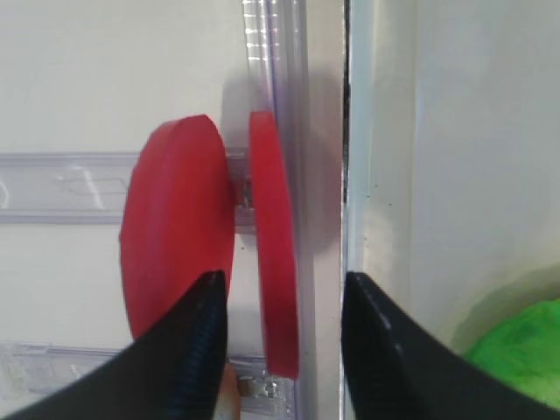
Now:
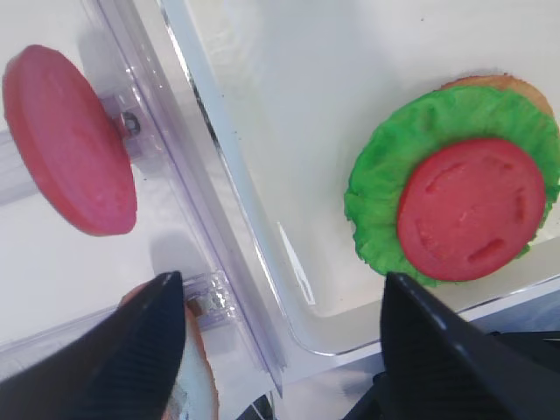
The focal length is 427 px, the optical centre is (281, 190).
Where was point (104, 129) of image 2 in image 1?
[223, 209]
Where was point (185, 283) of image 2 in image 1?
[242, 361]
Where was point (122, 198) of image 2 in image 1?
hidden
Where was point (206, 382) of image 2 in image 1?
out of view
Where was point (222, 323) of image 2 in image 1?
[268, 413]
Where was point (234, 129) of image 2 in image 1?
[364, 234]
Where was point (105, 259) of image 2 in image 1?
hidden
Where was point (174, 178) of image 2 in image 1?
hidden
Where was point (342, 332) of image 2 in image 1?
out of view
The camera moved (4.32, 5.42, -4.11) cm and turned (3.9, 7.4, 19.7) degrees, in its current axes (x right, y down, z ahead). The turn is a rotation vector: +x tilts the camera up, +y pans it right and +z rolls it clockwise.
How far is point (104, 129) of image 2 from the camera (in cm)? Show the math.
Same point in image 1: (223, 209)
Lens distortion: small
Corrected for the turn = (223, 209) rotated by (-3.9, -7.4, -19.7) degrees = (181, 267)
Shift in y = 267 - 129 = 138 px
Pixels from centre = 267 - 190 = 77 px
Depth = (focal length × move down - pixels from centre × move ahead) / shift = (427 × 5.42 - 77 × (-4.11)) / 138 = (2314.34 - (-316.47)) / 138 = 2630.81 / 138 = 19.1 cm
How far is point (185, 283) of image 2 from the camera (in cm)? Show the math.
Same point in image 1: (242, 361)
Lens distortion: small
Corrected for the turn = (242, 361) rotated by (-3.9, -7.4, -19.7) degrees = (253, 410)
Shift in y = 410 - 283 = 127 px
Pixels from centre = 410 - 190 = 220 px
Depth = (focal length × move down - pixels from centre × move ahead) / shift = (427 × 5.42 - 220 × (-4.11)) / 127 = (2314.34 - (-904.2)) / 127 = 3218.54 / 127 = 25.3 cm
